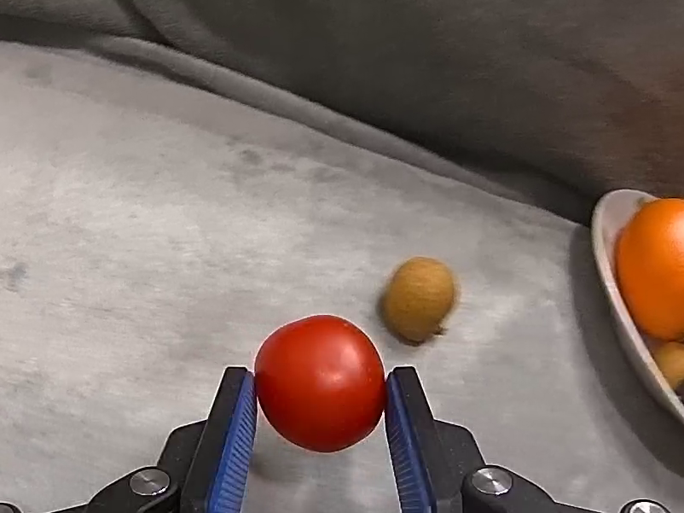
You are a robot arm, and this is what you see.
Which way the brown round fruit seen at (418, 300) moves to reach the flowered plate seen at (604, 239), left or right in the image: right.
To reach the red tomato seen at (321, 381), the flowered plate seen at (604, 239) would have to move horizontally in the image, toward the left.
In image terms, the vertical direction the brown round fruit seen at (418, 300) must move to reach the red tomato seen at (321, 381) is down.
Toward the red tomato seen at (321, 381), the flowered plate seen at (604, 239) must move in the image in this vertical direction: down.
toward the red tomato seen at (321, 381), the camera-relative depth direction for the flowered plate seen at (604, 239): closer
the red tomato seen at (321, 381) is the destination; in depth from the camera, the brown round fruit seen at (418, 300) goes closer
